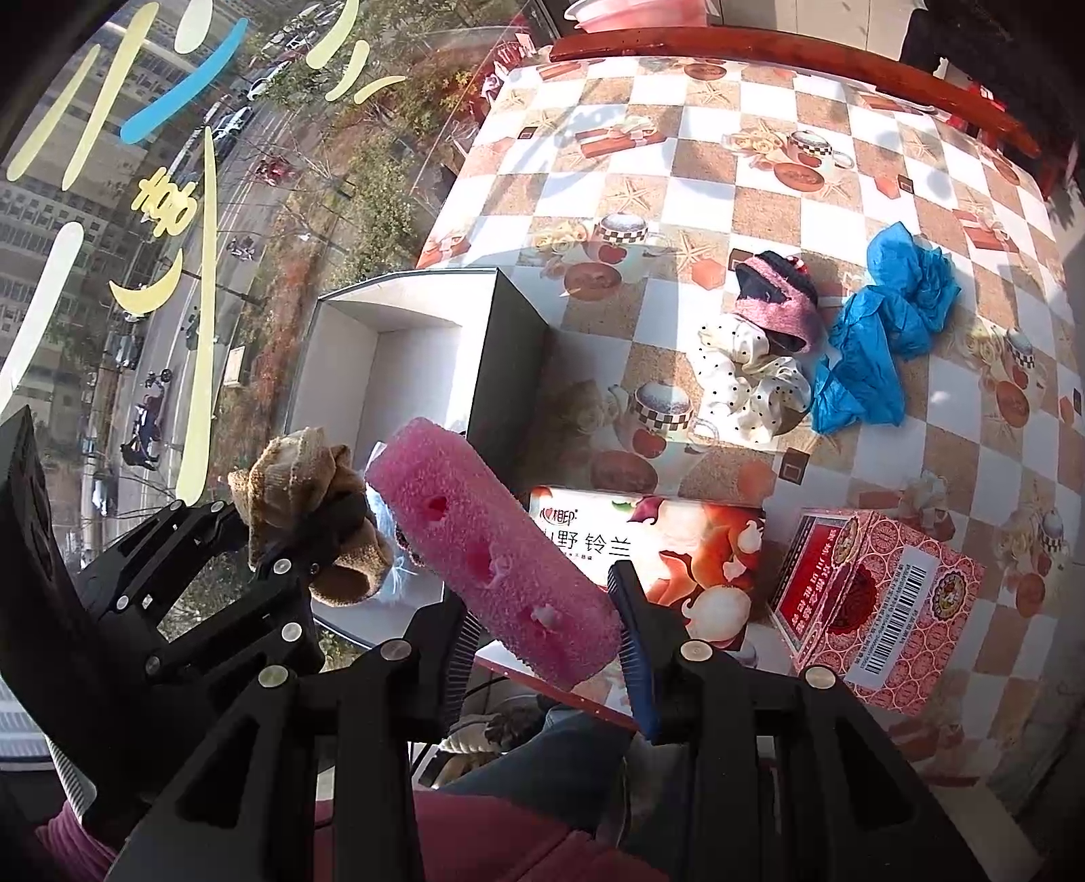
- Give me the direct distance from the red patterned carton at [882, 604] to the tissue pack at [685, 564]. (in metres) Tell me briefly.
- That's roughly 0.123 metres.
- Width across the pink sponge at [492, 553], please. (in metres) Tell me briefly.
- Just about 0.026 metres.
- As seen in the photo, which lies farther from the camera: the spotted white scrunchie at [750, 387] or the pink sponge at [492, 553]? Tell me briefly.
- The spotted white scrunchie is the farther one.
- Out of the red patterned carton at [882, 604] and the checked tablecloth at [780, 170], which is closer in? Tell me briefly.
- The closer one is the red patterned carton.
